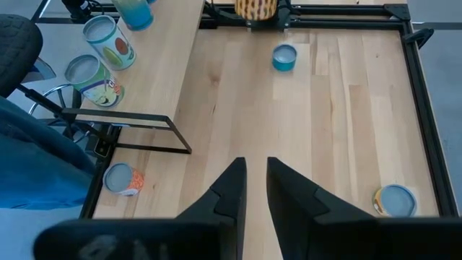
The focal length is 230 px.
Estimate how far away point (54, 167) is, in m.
0.928
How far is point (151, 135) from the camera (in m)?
0.583
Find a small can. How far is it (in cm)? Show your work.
Position in the image: (123, 178)
Edges: (107, 170), (139, 190)
Apparent span = √((139 - 107)² + (190 - 170)²) = 38 px
Real span ≈ 8.1 cm
Depth = focal length × real span / apparent span = 230 × 8.1 / 38 = 49.0 cm
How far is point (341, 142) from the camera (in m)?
0.532
